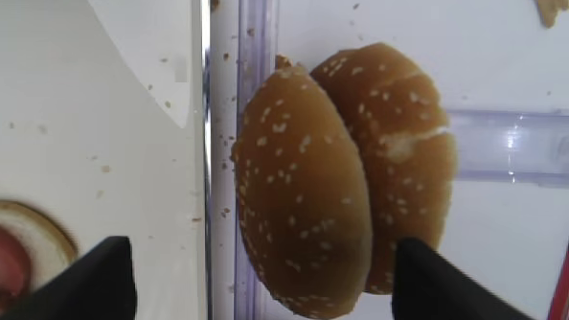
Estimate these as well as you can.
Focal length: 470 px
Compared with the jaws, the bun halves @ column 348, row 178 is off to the right.
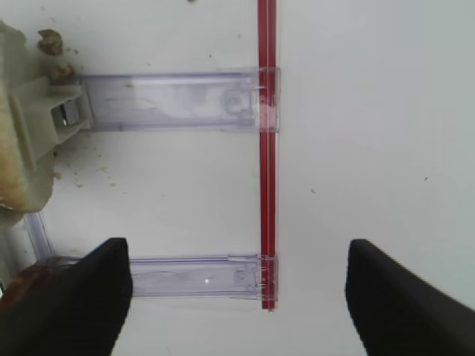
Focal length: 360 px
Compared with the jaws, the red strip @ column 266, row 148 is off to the right.
